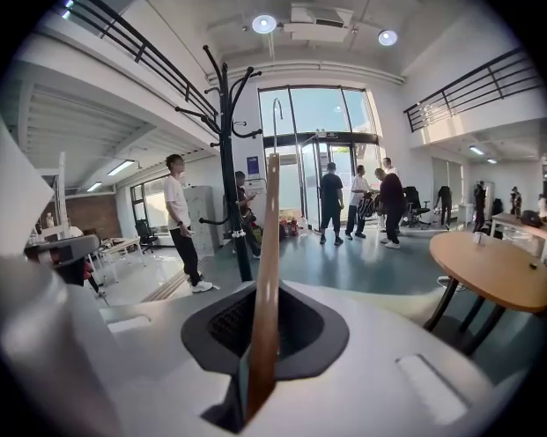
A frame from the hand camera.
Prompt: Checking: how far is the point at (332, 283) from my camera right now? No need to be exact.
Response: About 149 cm.

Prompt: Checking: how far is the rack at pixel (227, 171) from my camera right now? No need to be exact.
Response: About 46 cm.

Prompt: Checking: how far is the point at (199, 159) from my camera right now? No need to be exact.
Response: About 322 cm.

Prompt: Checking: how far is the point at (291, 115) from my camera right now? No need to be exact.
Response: About 314 cm.

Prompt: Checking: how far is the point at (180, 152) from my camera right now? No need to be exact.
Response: About 294 cm.

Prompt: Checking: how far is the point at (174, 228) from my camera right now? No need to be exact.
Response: About 139 cm.

